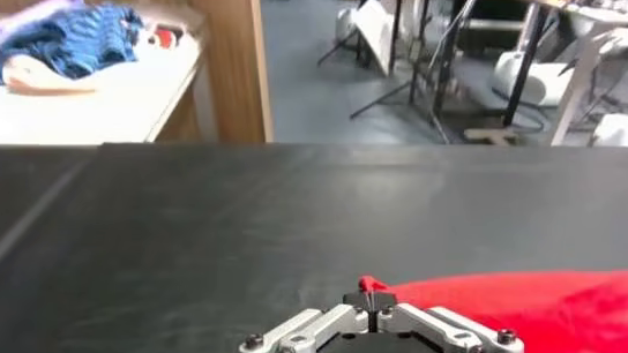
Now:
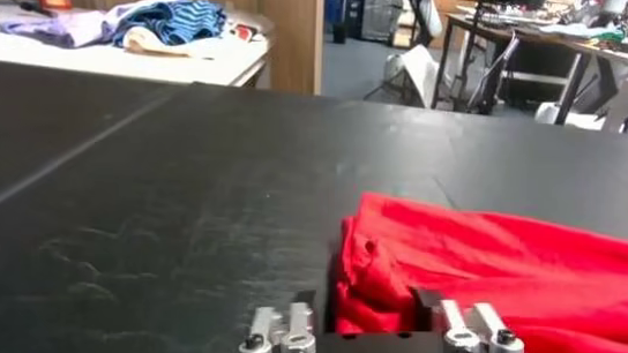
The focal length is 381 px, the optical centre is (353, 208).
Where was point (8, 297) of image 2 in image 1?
out of view
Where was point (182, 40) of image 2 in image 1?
[85, 70]
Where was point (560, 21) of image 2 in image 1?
out of view
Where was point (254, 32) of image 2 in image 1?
[179, 35]
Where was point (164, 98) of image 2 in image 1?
[62, 183]
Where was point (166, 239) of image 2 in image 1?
out of view
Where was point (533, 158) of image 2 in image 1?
[533, 215]
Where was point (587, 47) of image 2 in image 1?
[548, 3]
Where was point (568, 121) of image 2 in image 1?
[530, 74]
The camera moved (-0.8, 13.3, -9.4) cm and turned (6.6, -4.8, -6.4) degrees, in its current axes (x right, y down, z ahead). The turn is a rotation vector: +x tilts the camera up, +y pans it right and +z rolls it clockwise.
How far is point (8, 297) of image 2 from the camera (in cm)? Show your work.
Match in image 1: out of view, so can't triangulate
Depth ≈ 20.0 cm
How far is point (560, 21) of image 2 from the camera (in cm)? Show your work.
Match in image 1: out of view, so can't triangulate
Depth ≈ 267.7 cm
